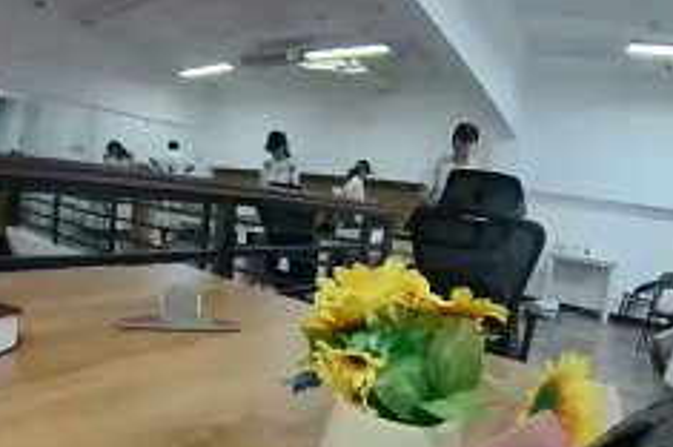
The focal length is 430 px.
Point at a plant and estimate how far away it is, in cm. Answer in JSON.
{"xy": [399, 353], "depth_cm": 28.8}
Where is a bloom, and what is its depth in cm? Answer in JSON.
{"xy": [565, 388], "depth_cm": 25.6}
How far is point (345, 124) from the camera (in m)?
5.735
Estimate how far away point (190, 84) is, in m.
5.842
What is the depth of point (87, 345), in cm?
48.4
